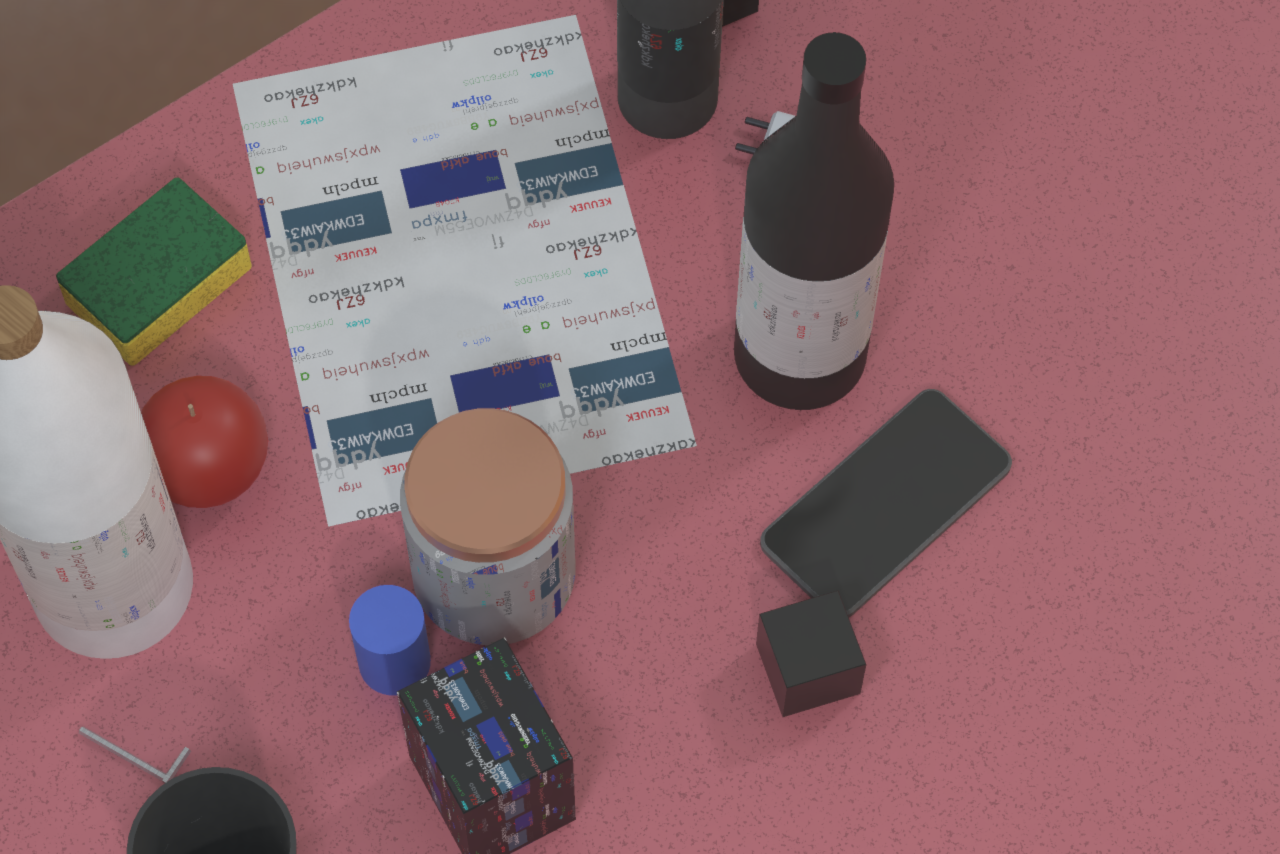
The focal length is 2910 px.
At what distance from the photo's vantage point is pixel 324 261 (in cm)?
168.0

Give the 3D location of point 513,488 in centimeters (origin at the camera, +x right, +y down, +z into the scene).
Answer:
(-6.4, 3.1, 148.2)

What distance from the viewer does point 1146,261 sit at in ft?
5.522

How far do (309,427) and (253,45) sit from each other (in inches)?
29.73

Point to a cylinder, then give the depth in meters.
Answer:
(389,638), 1.513 meters

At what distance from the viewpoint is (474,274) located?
66.01 inches

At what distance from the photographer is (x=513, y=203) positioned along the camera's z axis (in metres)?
1.698

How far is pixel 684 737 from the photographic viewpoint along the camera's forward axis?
1554mm

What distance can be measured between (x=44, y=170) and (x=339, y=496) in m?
0.749

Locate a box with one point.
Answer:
(488, 752)

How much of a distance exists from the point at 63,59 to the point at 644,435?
0.740m

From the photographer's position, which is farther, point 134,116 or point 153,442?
point 134,116

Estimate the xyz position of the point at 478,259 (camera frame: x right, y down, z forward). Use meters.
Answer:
(-0.093, -0.097, 1.681)

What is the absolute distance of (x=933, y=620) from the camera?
158.4 cm

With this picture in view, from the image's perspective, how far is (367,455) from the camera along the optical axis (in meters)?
1.626

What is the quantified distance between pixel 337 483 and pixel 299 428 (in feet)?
0.135

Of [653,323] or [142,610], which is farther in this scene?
[653,323]

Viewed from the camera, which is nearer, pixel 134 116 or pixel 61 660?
pixel 61 660

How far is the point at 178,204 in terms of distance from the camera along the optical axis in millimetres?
1657
